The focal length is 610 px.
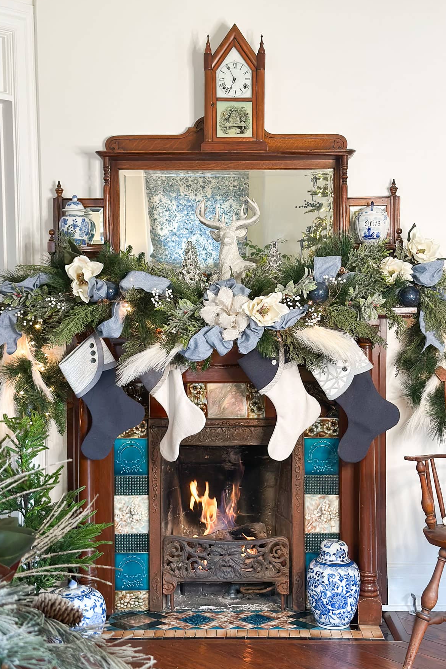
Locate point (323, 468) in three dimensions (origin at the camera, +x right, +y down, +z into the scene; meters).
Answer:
(0.44, 0.58, 2.64)

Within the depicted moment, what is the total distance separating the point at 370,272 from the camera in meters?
2.29

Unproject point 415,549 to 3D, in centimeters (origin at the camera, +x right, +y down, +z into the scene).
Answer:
(85, 95, 268)

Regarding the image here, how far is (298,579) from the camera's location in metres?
2.63

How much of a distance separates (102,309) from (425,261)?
1.26m

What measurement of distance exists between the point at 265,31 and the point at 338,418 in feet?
5.65

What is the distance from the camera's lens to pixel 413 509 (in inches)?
106

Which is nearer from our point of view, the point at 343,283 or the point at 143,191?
the point at 343,283

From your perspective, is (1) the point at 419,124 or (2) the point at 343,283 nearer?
(2) the point at 343,283

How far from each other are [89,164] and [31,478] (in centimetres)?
151

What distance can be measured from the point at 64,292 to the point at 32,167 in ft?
2.45

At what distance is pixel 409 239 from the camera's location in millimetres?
2444

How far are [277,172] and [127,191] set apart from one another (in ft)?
2.19

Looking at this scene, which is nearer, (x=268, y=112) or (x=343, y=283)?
(x=343, y=283)

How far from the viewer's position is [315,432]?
263 centimetres

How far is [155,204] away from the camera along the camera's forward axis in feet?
8.80

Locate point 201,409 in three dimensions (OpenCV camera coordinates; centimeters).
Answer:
(-9, 32, 262)

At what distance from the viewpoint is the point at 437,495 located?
2.27 meters

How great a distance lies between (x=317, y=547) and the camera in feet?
8.66

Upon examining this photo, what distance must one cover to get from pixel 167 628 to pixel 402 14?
2806 mm

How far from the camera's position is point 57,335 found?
7.38ft
